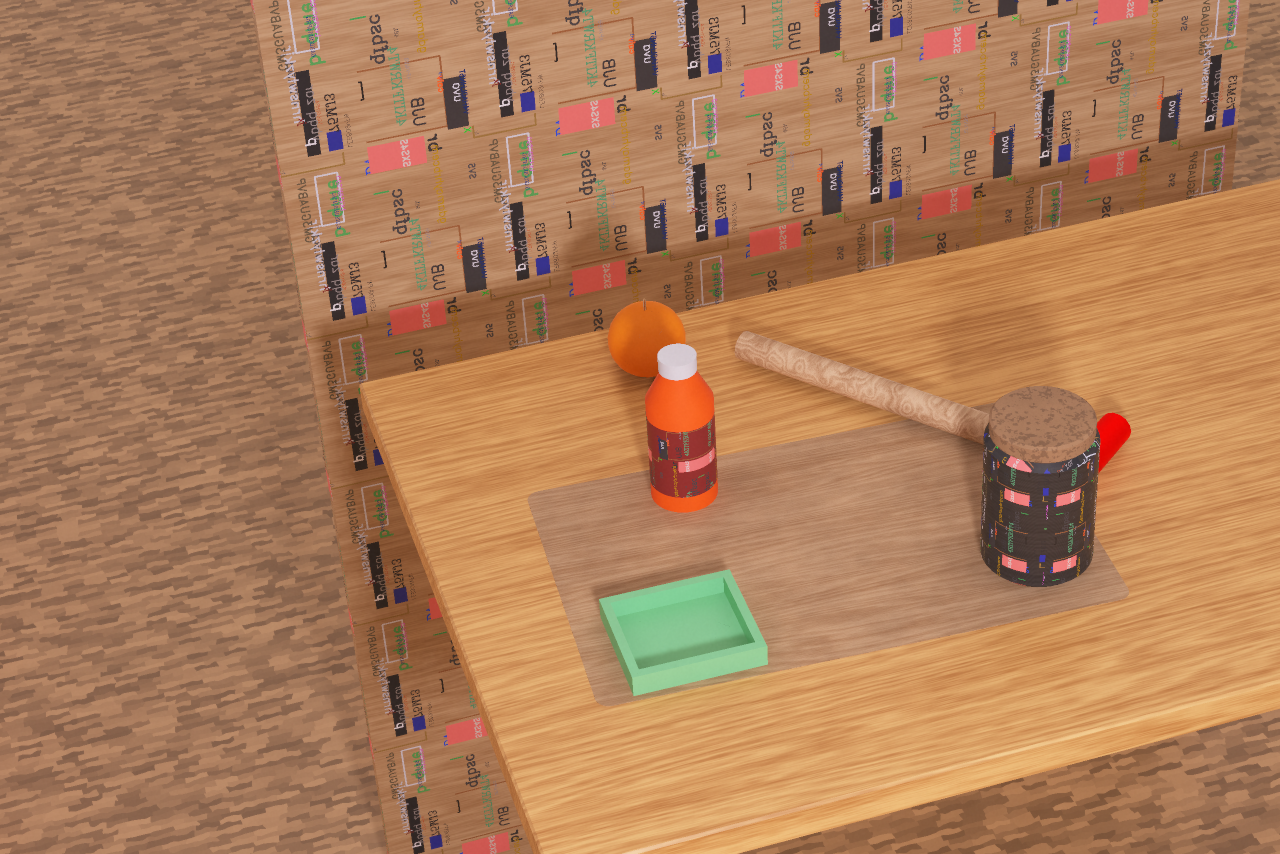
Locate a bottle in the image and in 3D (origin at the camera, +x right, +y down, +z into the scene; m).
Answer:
[681,433], at (0.032, 0.005, 2.032)

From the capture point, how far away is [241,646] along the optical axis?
3.32 m

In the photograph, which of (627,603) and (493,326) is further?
(493,326)

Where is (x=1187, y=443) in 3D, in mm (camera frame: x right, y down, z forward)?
(439, 13, 2115)

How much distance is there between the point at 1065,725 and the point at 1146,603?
0.15 metres

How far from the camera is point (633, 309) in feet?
7.23

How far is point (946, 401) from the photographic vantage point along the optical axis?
7.002ft

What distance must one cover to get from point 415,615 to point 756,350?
0.68 metres

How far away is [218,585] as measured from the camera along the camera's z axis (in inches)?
134.38

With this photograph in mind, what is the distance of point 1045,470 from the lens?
1.91 meters

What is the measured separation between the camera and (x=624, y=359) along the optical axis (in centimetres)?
219.9

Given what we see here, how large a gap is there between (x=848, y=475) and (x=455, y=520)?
31.5 cm

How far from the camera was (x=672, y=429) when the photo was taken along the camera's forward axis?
2031 mm

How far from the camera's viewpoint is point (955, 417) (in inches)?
83.56

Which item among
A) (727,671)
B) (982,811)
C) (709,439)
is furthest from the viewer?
(982,811)

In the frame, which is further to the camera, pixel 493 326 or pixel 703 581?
pixel 493 326

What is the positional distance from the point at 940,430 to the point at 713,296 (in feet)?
1.71

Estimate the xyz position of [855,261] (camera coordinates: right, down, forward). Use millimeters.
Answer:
(216, -166, 2649)
